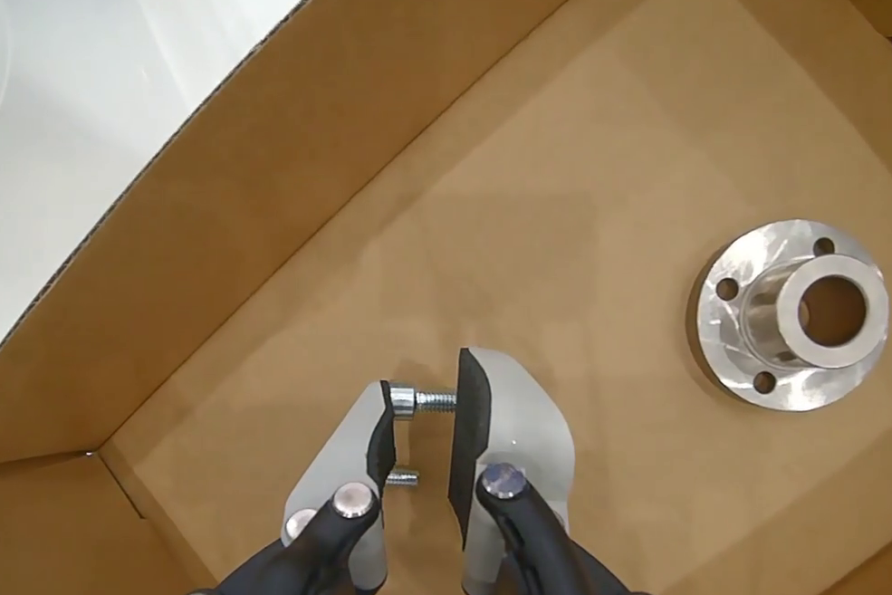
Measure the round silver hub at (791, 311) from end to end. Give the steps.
Physical size ≈ 5.4 cm
Edge pixels: (791, 220), (791, 410)
Size in the image = 410 - 220 = 190 px
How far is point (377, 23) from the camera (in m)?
0.09
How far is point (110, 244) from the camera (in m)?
0.09
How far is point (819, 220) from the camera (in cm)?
12.0
